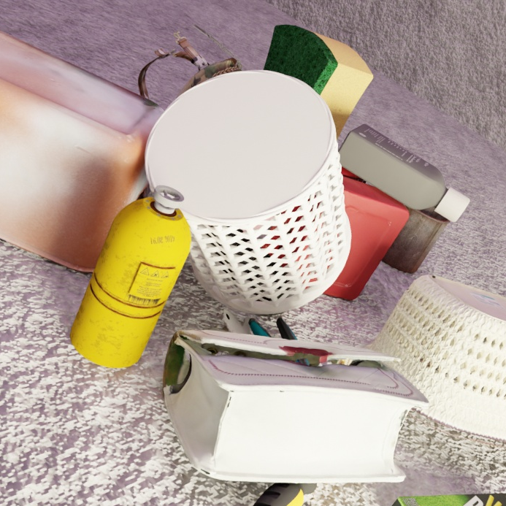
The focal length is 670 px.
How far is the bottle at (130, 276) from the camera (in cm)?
58.4
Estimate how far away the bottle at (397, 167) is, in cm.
87.0
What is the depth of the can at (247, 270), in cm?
80.8
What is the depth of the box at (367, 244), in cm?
88.3
